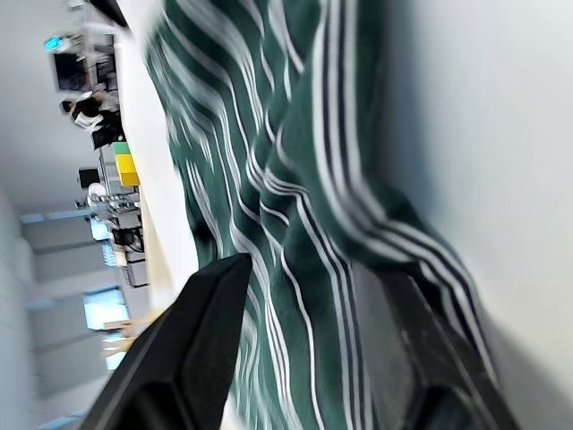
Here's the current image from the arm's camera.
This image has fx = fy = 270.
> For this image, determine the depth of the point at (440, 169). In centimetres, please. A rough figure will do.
I'd say 8 cm.
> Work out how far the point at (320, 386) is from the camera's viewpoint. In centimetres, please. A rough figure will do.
Somewhere near 12 cm.
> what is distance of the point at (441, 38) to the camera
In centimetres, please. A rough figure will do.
Roughly 7 cm from the viewpoint.
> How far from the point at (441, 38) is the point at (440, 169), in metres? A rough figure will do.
0.04 m
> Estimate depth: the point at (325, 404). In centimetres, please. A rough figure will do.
Approximately 12 cm.
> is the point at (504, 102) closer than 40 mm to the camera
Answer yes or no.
No
